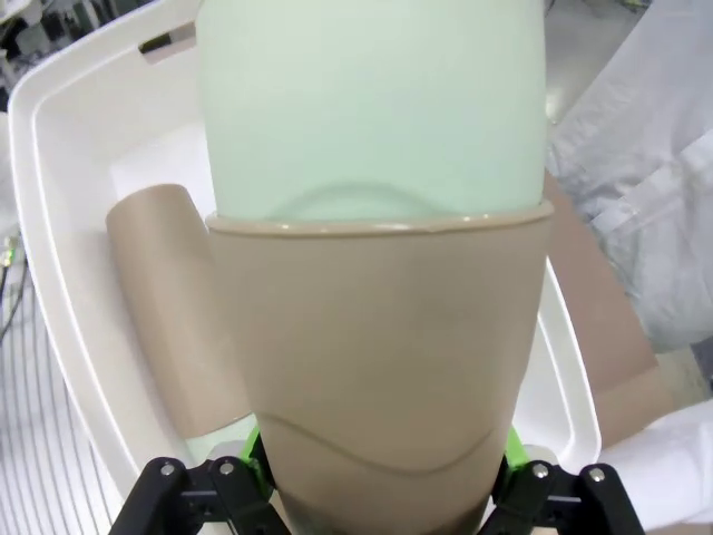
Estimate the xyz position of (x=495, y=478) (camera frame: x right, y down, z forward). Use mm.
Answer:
(38, 54, 95)

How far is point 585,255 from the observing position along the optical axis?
443mm

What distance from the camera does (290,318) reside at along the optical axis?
6.6cm

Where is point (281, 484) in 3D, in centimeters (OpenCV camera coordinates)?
(-1.9, 5.3, 9.3)

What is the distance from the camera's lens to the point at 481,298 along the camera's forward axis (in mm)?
63

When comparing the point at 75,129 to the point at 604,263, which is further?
the point at 604,263

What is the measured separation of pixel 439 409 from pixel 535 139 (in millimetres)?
52

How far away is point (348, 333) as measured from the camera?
0.210 feet

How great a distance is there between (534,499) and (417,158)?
8.0 cm

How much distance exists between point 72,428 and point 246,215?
0.62 meters

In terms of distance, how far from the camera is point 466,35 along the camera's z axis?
0.05 m

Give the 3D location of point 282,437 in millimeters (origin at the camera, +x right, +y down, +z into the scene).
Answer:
(-16, 34, 81)

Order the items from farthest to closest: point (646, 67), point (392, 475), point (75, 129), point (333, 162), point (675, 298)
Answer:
point (675, 298)
point (646, 67)
point (75, 129)
point (392, 475)
point (333, 162)

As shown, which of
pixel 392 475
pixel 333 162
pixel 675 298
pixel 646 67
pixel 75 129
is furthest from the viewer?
pixel 675 298

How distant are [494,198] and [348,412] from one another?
4.5 cm

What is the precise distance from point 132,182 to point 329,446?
0.29 m

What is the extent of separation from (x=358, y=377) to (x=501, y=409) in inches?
1.39

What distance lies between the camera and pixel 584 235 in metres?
0.46

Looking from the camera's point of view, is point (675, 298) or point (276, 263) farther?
point (675, 298)

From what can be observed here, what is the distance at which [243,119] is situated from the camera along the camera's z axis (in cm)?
5.9

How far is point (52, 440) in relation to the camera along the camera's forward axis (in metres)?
0.45

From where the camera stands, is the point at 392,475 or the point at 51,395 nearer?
the point at 392,475

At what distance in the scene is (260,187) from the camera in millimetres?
62
